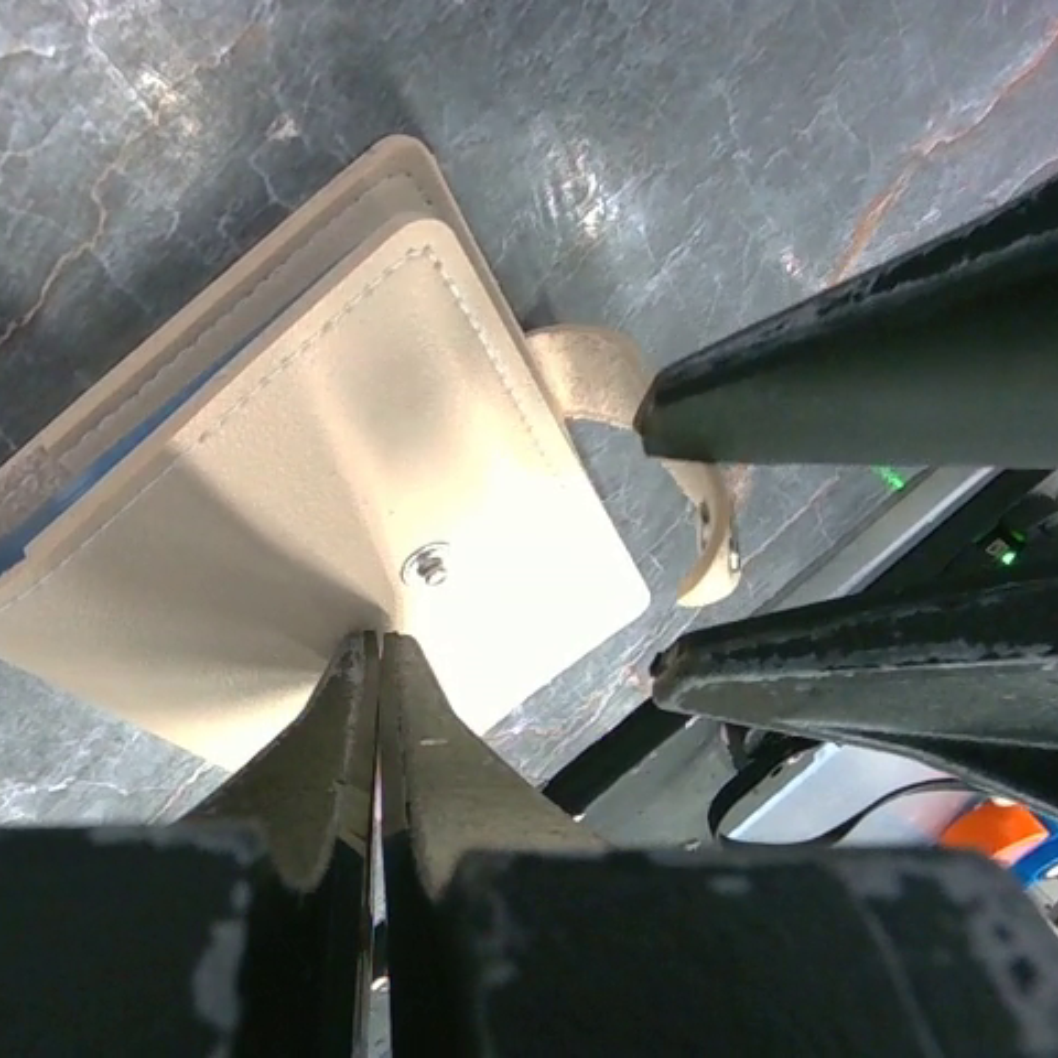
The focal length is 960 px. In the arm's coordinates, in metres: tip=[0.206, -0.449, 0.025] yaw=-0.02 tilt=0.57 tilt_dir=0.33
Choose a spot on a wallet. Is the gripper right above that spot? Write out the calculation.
Wallet: at (309, 483)
Spot straight below the gripper: (330, 590)
Offset right in the image: about -0.012 m
Offset up in the image: about 0.040 m
Image right, in the arm's axes = (cos(yaw), sin(yaw)) = (cos(-0.02), sin(-0.02)) = (1.000, -0.020)
Image up, in the arm's axes = (-sin(yaw), cos(yaw)) = (0.020, 1.000)
Move = offset right * image right + offset up * image up = -0.012 * (1.000, -0.020) + 0.040 * (0.020, 1.000) = (-0.011, 0.040) m
Target = tip + move = (0.206, -0.449) + (-0.011, 0.040) = (0.195, -0.409) m
Distance to move = sqrt((-0.011)^2 + 0.040^2) = 0.041 m
Lined up (within 0.02 m)? 0.041 >= 0.02, so no
